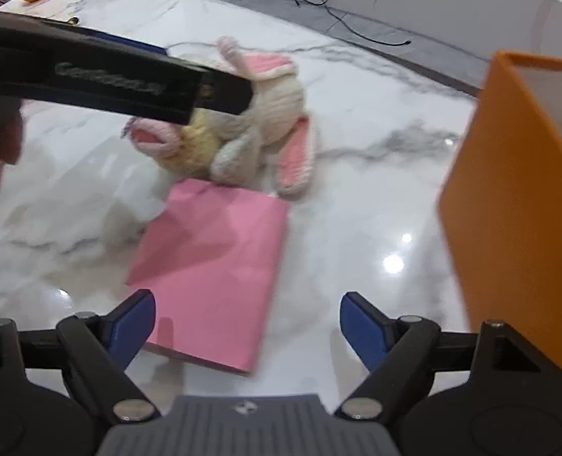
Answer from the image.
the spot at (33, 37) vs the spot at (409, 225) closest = The spot at (33, 37)
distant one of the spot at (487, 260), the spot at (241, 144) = The spot at (241, 144)
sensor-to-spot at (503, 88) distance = 143 millimeters
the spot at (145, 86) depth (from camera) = 106 millimeters
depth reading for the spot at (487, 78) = 155 millimeters
